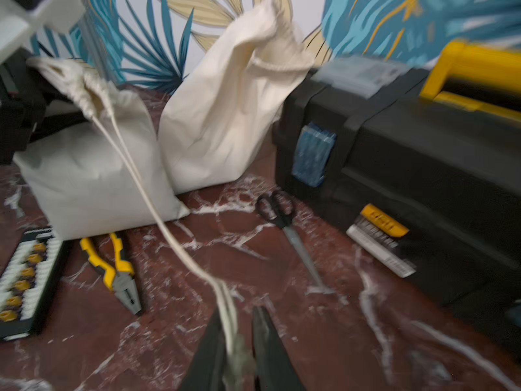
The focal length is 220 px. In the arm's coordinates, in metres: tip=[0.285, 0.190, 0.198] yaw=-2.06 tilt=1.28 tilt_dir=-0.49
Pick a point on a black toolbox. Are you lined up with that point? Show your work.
Black toolbox: pixel (454, 174)
Going straight down, the gripper lands at: (241, 390)
Gap right in the image ≈ 0.195 m
Gap up in the image ≈ 0.123 m
Image right, in the arm's axes = (cos(yaw), sin(yaw)) = (cos(-2.06), sin(-2.06)) = (-0.470, -0.883)
Image up, in the arm's axes = (-sin(yaw), cos(yaw)) = (0.883, -0.470)
Move = gap right * image right + gap up * image up = 0.195 * (-0.470, -0.883) + 0.123 * (0.883, -0.470) = (0.017, -0.230) m
Target = tip + move = (0.285, 0.190) + (0.017, -0.230) = (0.302, -0.040) m
Distance to move = sqrt(0.017^2 + (-0.230)^2) = 0.231 m
Lined up (within 0.02 m)? 0.231 >= 0.02, so no
